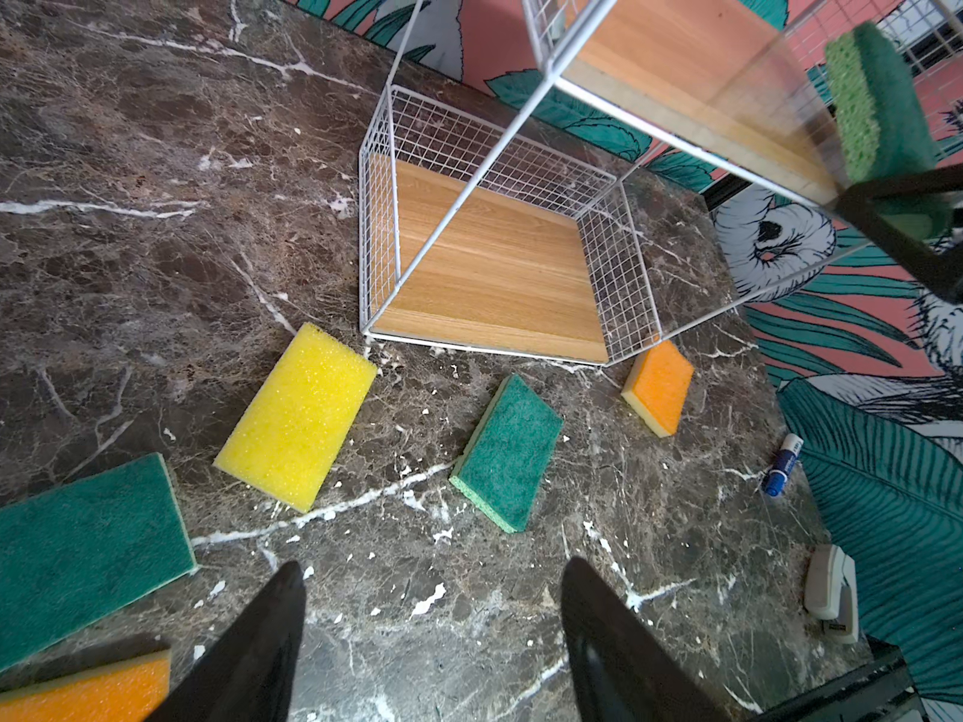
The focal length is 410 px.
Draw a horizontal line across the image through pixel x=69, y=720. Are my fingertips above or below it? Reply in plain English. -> The fingertips appear above pixel x=69, y=720 in the image.
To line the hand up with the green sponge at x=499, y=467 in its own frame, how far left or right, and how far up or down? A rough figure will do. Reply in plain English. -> To line the gripper up with the green sponge at x=499, y=467 in its own frame, it should move 6 cm to the right and 16 cm down.
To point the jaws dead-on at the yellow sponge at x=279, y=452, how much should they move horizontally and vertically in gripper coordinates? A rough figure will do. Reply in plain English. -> The gripper should go 10 cm to the left and 10 cm down.
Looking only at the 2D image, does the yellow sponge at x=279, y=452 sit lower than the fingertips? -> No.
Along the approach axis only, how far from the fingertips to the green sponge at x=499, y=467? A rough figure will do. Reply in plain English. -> About 21 cm, forward only.
